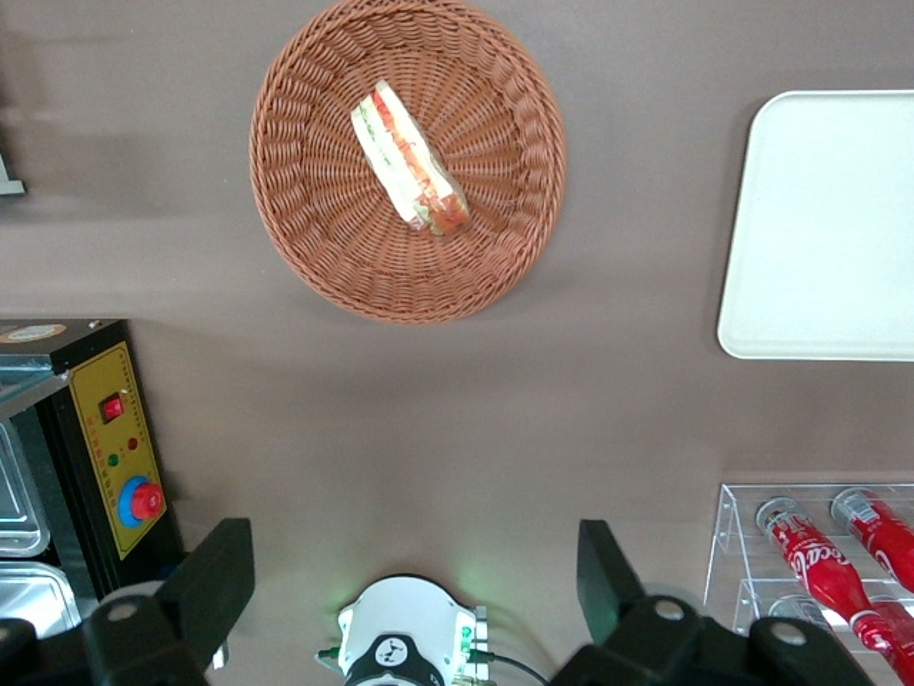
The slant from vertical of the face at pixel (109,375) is 2°.
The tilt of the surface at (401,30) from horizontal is 63°.
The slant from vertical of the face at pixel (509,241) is 35°.
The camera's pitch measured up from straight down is 20°.
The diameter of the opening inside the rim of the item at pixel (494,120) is 274 mm.
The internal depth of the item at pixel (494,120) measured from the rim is 47 mm.
